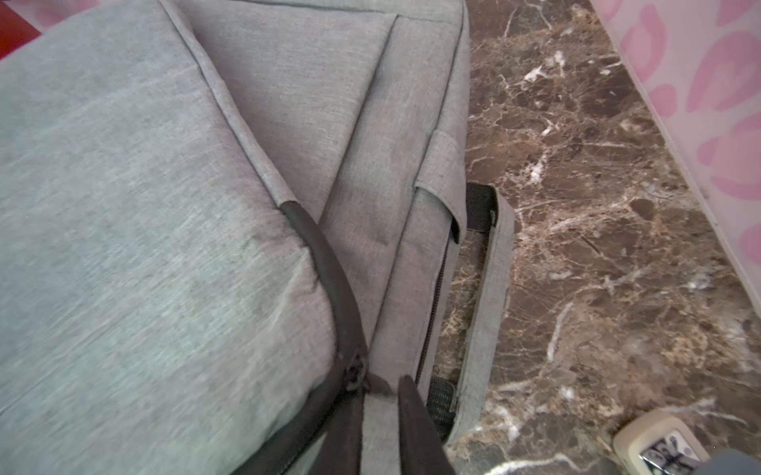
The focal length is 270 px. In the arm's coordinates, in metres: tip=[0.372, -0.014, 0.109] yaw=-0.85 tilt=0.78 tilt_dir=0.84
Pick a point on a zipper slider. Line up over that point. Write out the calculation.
Zipper slider: pixel (354, 372)
Spot straight below the gripper: (388, 373)
Gap right in the image ≈ -0.006 m
Gap up in the image ≈ 0.007 m
Image right, in the arm's axes = (cos(yaw), sin(yaw)) = (cos(-0.85), sin(-0.85)) = (0.660, -0.751)
Image up, in the arm's axes = (-sin(yaw), cos(yaw)) = (0.751, 0.660)
Move = gap right * image right + gap up * image up = -0.006 * (0.660, -0.751) + 0.007 * (0.751, 0.660) = (0.001, 0.009) m
Goal = tip + move = (0.372, -0.014) + (0.001, 0.009) = (0.373, -0.005) m
Distance to move = sqrt(0.001^2 + 0.009^2) = 0.009 m
Lined up before the move (within 0.02 m)? 0.009 < 0.02, so yes
